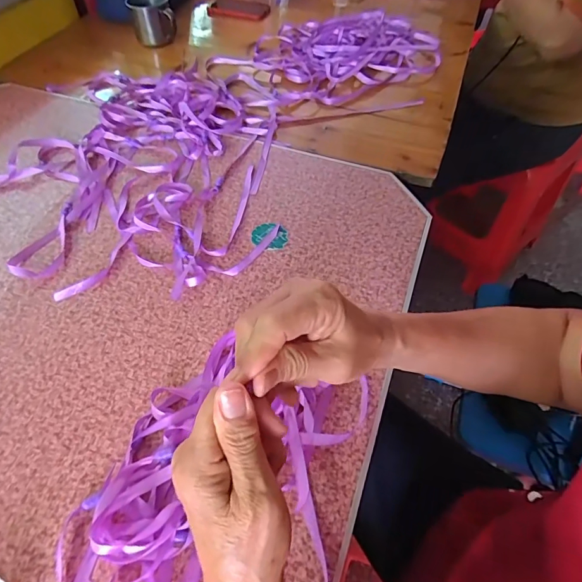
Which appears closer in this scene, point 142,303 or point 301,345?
point 301,345

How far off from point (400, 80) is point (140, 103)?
447mm

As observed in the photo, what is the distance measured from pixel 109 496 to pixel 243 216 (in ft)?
1.115

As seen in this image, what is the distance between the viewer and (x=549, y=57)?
0.729m

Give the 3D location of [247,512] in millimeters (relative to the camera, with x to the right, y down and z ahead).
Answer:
(-23, 112, 209)

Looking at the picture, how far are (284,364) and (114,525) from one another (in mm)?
208

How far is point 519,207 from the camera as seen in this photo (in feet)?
3.632

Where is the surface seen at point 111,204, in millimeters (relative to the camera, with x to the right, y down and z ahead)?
(-245, -118, 524)

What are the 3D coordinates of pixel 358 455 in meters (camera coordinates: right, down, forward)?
(0.057, 0.142, 0.361)

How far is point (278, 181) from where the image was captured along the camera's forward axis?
21.99 inches

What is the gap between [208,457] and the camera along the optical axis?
218 millimetres

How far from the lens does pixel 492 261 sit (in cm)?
123.8

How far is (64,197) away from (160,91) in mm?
275

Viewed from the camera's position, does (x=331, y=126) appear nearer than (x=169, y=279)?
No

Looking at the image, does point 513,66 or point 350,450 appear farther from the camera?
point 513,66

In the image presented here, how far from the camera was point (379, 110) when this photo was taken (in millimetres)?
648

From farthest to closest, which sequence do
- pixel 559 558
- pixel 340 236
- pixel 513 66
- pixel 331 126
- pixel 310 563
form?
pixel 513 66 → pixel 331 126 → pixel 340 236 → pixel 310 563 → pixel 559 558

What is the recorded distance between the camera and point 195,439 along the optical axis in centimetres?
22.1

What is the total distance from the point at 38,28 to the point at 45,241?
66.5 centimetres

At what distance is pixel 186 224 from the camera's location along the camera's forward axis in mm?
512

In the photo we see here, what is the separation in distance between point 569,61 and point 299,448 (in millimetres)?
853

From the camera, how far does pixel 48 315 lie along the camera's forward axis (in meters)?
0.425

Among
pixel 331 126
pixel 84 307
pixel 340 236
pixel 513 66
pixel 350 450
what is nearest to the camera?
pixel 350 450
